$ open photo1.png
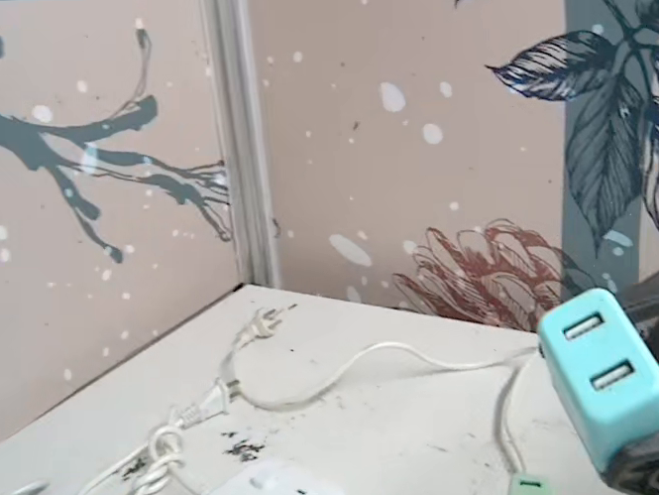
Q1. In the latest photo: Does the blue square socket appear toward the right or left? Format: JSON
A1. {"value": "right"}

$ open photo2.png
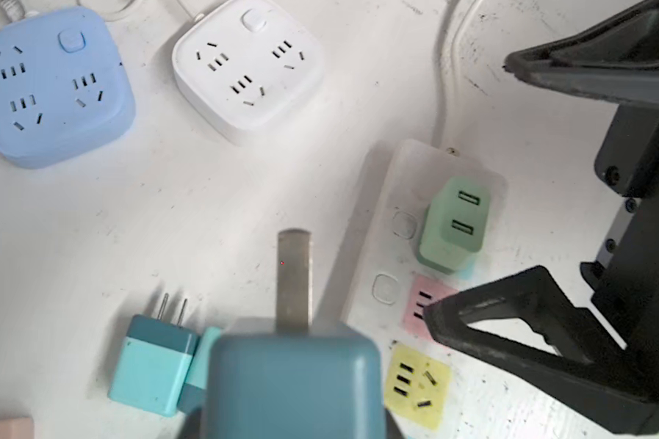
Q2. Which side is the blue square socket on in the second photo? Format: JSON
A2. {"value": "left"}

